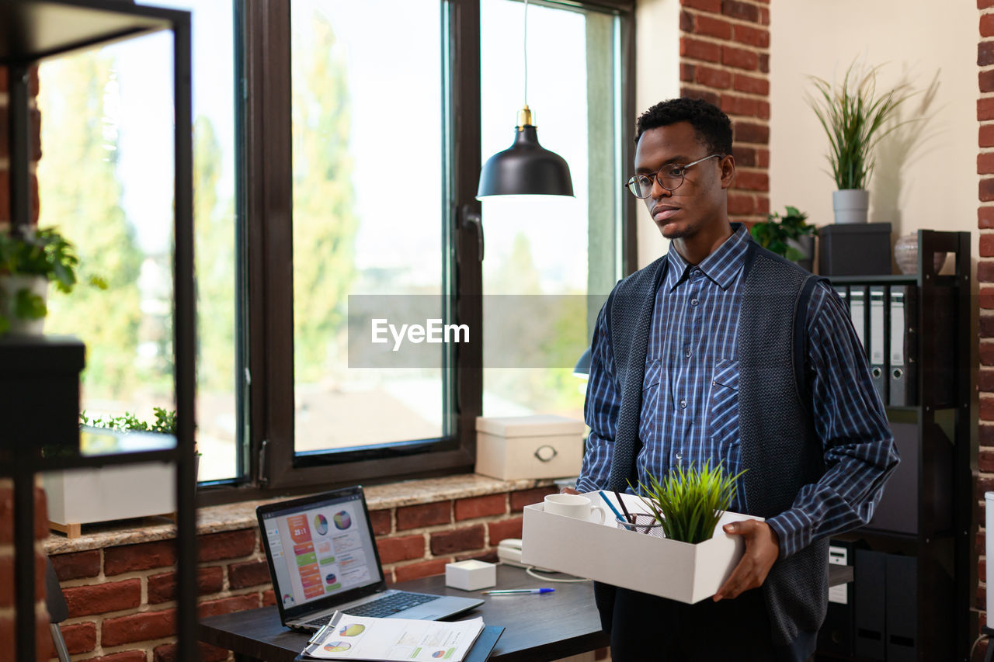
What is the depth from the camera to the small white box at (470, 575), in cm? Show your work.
Edge pixels: (444, 575), (496, 575)
True size across the view ~ 12.4 cm
Apparent size = 496 - 444 = 52 px
Focal length ~ 960 px
Distance from the camera = focal length * true size / apparent size = 960 * 12.4 / 52 = 228.9 cm
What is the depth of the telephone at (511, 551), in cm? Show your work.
Edge pixels: (496, 553), (522, 553)
True size across the view ~ 6.6 cm
Apparent size = 522 - 496 = 26 px
Distance from the camera = focal length * true size / apparent size = 960 * 6.6 / 26 = 243.7 cm
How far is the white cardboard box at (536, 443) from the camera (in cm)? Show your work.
Edge pixels: (476, 447), (582, 447)
True size across the view ~ 31.6 cm
Apparent size = 582 - 476 = 106 px
Distance from the camera = focal length * true size / apparent size = 960 * 31.6 / 106 = 286.2 cm
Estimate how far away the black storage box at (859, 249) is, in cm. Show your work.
Edge pixels: (818, 249), (891, 249)
True size across the view ~ 23.0 cm
Apparent size = 891 - 818 = 73 px
Distance from the camera = focal length * true size / apparent size = 960 * 23.0 / 73 = 302.5 cm
